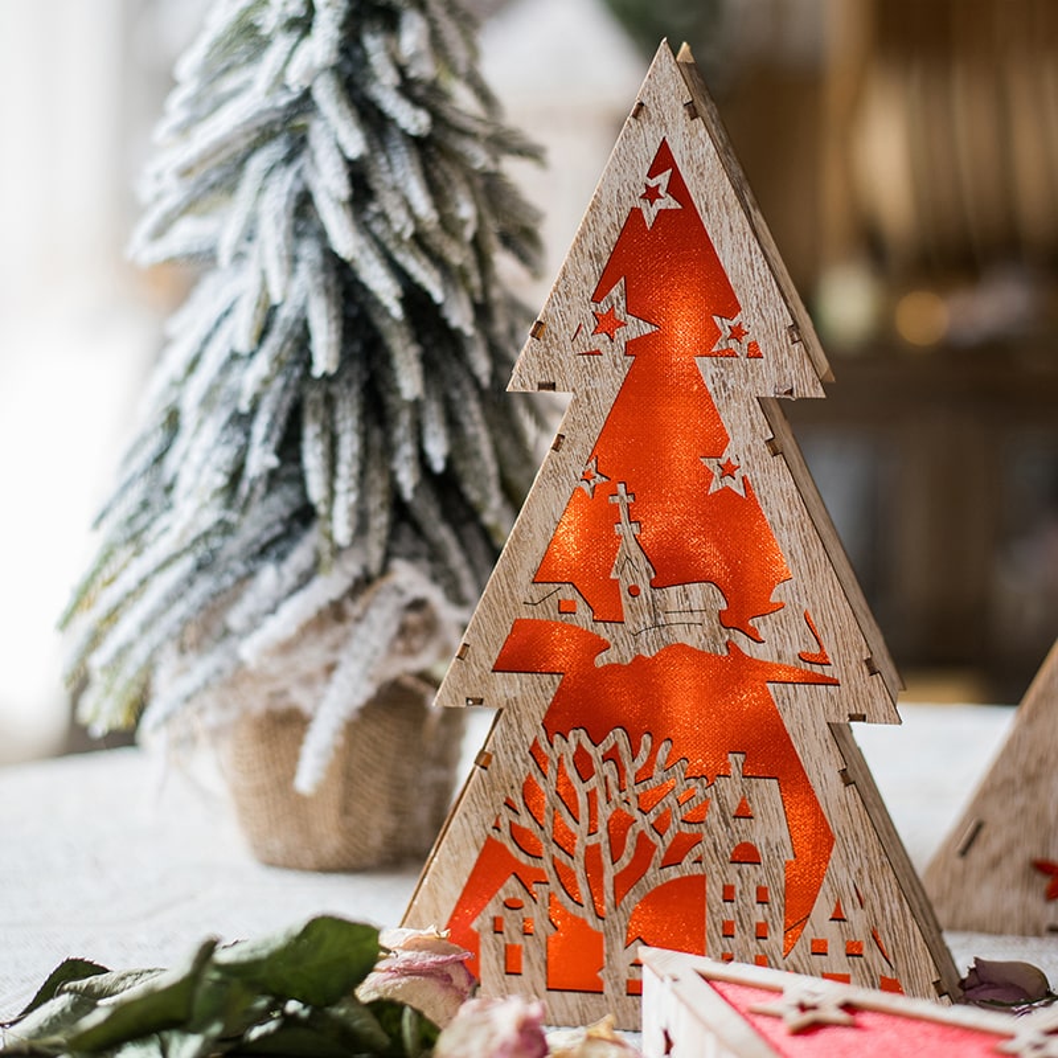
longest dimension the wooden ornament on edge located at (x=676, y=624)
Report lengths in mm. Answer: 305
To grasp the burlap pot cover, what opening width is needed, in mm? Answer: 86
Estimate the distance between the camera and the small star cutout located at (x=807, y=1008). Report lengths in mm. Answer: 528
The small star cutout located at (x=807, y=1008) length, in mm? Answer: 28
Verify: width of the dried flower petal located at (x=421, y=974) > 12 millimetres? (Y/N) Answer: Y
What's the distance from my viewpoint to the green leaf located at (x=306, y=960), in mm? Answer: 520
